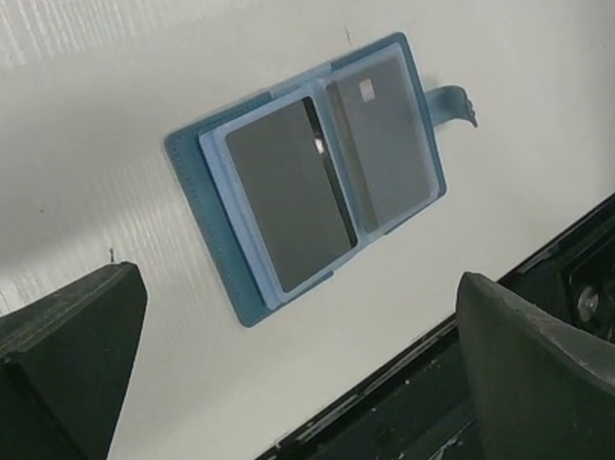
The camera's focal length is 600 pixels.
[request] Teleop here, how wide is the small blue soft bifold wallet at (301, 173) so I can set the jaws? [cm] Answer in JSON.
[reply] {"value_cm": 9.7}
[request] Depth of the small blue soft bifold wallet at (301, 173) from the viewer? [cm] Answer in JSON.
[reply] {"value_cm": 29.7}
